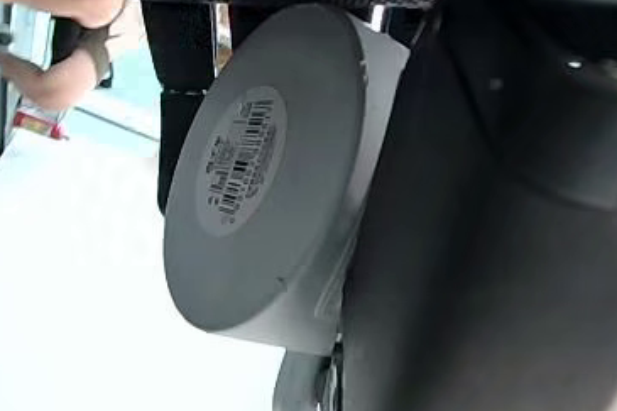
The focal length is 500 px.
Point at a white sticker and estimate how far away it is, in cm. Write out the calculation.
Position in the image: (244, 151)
Endpoints: (209, 233), (272, 89)
Size in pixels = √((272 − 209)² + (233 − 89)²) = 157 px
Actual size ≈ 2.9 cm
Distance from the camera = focal length × actual size / size in pixels = 500 × 2.9 / 157 = 9.2 cm
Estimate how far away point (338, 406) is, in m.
0.073
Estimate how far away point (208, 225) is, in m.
0.093
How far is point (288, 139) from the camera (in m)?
0.083
